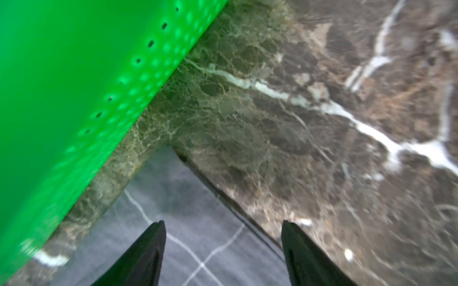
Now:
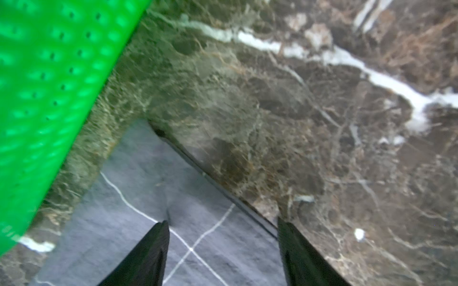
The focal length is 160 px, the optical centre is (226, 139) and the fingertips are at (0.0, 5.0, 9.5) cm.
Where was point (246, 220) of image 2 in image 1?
[254, 239]
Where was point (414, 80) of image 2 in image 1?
[390, 131]
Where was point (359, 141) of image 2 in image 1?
[348, 176]
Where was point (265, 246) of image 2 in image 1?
[270, 262]
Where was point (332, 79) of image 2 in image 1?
[328, 125]
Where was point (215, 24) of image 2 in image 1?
[237, 74]
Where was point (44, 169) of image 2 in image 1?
[77, 187]
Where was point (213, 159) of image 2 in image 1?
[227, 184]
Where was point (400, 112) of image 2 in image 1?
[380, 155]
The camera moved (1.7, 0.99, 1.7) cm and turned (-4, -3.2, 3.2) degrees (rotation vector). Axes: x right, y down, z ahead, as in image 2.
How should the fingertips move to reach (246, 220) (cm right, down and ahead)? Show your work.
In image 1: (254, 239)
Lens distortion: small
Without the rotation = (254, 239) rotated by (4, 3.2, -3.2) degrees = (267, 223)
Parallax in x = 267 - 246 = 21 px
Pixels from centre = 267 - 226 = 41 px
Depth = (focal length * move right - pixels from centre * move ahead) / parallax = (160 * 1.7 - 41 * 1.7) / 21 = (272 - 69.7) / 21 = 202.3 / 21 = 9.6 cm
Right of the camera: about 1.2 cm
Down from the camera: about 4.5 cm
From the fingertips = (right, down, depth) - fingertips = (1.2, 4.5, 9.6) - (0.0, 5.0, 9.5) = (1.2, -0.5, 0.1) cm
Between the fingers? yes
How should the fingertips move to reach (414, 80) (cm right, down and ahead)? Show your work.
In image 1: (390, 131)
Lens distortion: small, but non-square pixels can throw off triangulation
Depth: about 8.2 cm
Right of the camera: about 9.7 cm
Down from the camera: about -2.8 cm
From the fingertips = (right, down, depth) - fingertips = (9.7, -2.8, 8.2) - (0.0, 5.0, 9.5) = (9.7, -7.8, -1.3) cm
Between the fingers? no
